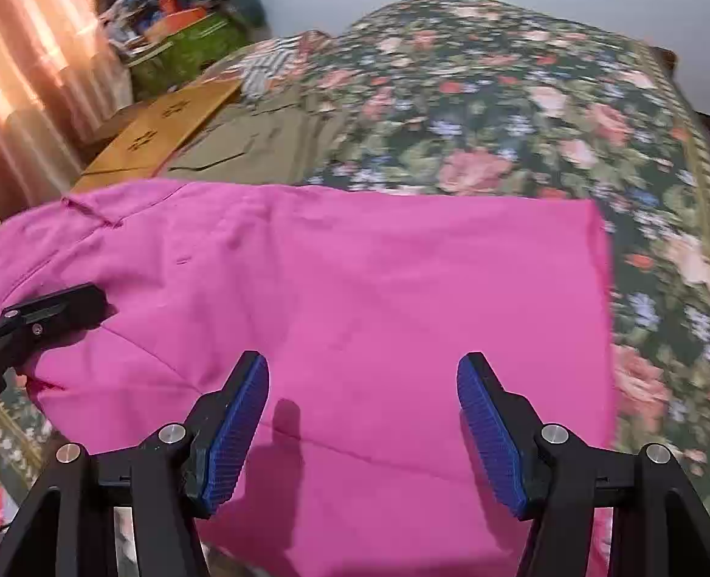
Distance between the surface at (140, 154) and the surface at (642, 416) please
About 35.6 inches
How far back from the lens is the surface at (138, 424)?
About 4.8 inches
Straight-line distance, the surface at (233, 514) to the surface at (138, 424)?
About 2.0 inches
What's the depth of the surface at (233, 514) in this frame?
About 4.4 inches
the depth at the surface at (215, 495)?
About 2.6 inches
Please compute the straight-line distance between the surface at (215, 495) and the surface at (165, 119).
About 37.5 inches
